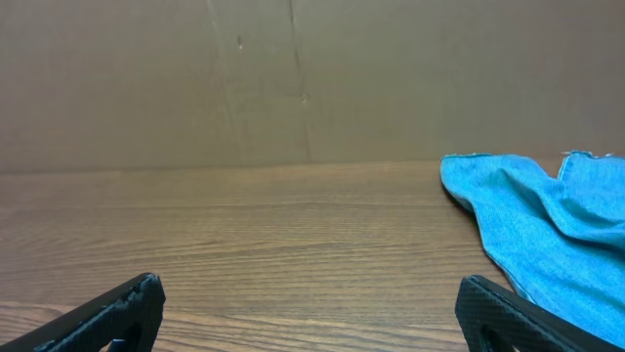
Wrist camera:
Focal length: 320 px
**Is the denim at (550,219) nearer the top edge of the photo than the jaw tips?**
yes

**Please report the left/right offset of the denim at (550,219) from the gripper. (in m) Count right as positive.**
0.276

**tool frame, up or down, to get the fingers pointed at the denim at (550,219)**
down

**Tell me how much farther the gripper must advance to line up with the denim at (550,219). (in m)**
0.238

